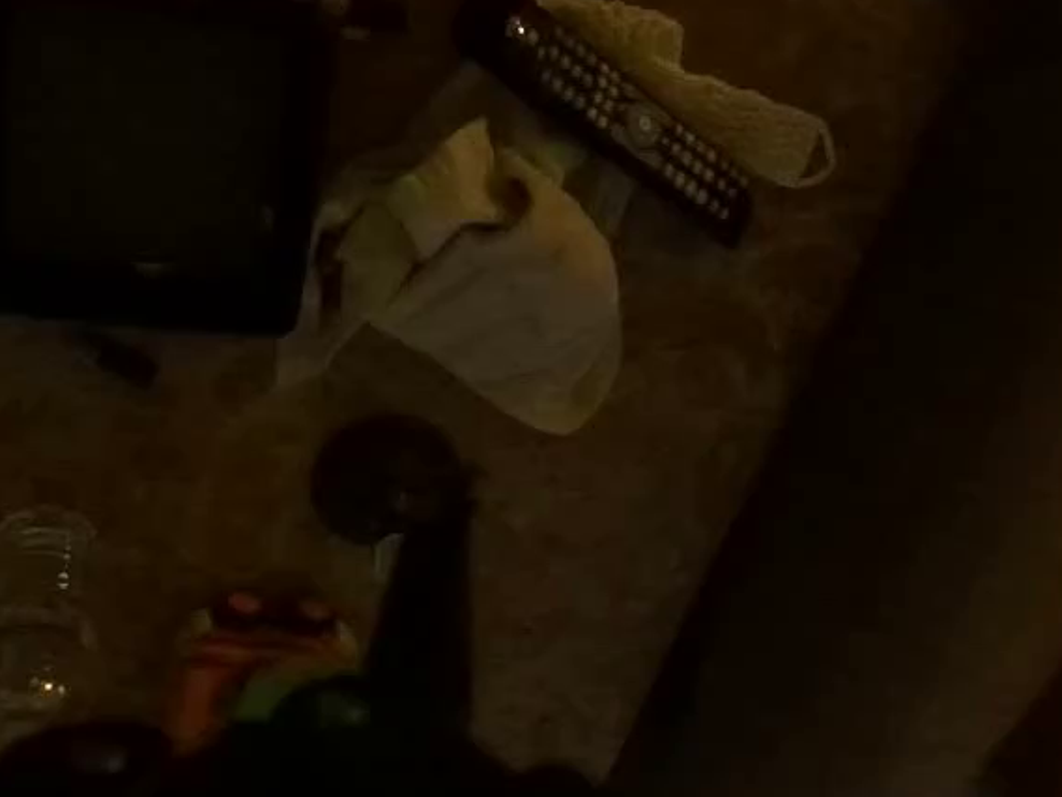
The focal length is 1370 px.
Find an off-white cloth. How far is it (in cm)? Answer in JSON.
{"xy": [468, 249], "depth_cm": 74.3}
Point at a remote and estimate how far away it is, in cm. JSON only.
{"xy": [516, 40], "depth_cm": 71.9}
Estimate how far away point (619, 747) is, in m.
1.015
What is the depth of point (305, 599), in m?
0.887
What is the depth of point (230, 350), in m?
0.799
